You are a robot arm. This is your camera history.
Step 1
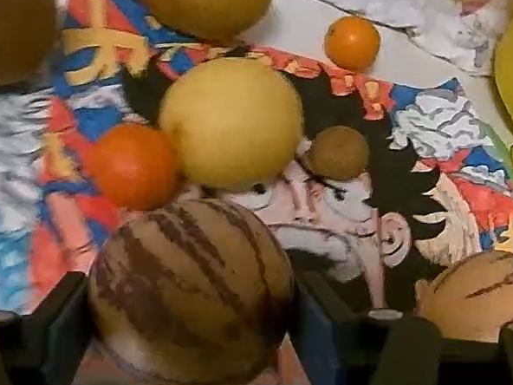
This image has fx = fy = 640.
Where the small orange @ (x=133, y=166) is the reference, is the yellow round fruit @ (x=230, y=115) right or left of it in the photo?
Right.
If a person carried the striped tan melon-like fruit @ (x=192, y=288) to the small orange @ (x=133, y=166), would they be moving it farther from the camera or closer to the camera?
Farther.
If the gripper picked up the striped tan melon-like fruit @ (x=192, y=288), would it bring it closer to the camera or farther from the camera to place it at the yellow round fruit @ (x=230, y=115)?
Farther.
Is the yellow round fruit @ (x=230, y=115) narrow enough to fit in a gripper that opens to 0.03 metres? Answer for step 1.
Nope.
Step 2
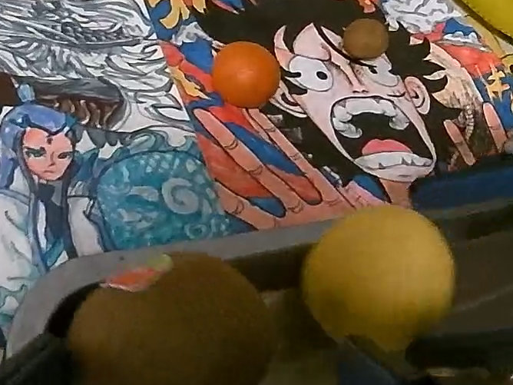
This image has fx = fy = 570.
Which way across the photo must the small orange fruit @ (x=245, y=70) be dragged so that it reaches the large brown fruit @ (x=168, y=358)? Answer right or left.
Left.
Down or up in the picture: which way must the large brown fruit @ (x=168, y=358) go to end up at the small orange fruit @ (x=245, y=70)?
Up.
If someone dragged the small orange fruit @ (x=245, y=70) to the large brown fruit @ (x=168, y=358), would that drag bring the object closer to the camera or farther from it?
Closer.
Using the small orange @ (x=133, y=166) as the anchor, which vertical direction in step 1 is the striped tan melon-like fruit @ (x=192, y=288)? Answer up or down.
Down.
